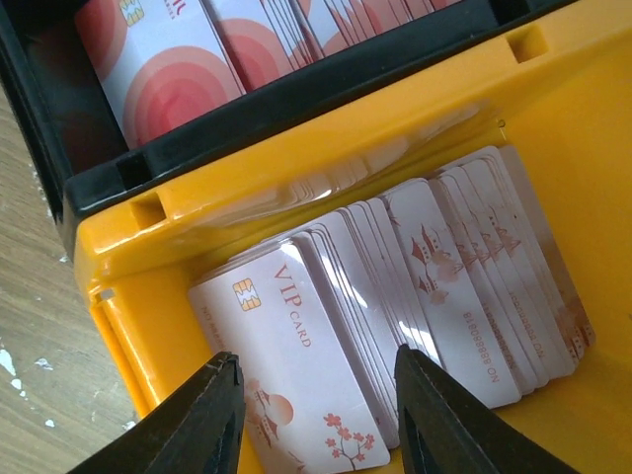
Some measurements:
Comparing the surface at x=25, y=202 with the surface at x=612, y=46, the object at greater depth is the surface at x=25, y=202.
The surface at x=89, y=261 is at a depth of 9.2 cm.
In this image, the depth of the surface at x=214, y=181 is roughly 8.5 cm.
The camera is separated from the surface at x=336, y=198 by 15.0 cm.
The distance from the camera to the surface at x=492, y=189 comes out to 14.0 cm.
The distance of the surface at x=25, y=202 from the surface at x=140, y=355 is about 10.4 cm.
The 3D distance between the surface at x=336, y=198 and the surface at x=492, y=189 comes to 5.7 cm.
